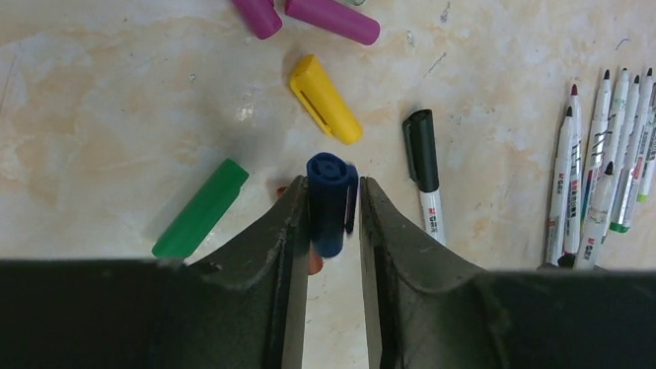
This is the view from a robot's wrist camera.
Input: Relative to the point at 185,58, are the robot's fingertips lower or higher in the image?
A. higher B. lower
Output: B
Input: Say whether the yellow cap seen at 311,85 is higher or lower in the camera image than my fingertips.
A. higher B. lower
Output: A
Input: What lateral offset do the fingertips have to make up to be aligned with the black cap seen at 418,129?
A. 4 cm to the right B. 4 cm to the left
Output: A
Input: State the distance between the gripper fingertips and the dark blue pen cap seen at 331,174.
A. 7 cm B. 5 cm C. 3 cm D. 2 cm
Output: D
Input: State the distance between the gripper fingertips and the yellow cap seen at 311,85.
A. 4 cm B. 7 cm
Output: A
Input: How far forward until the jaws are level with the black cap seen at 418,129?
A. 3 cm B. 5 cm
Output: B
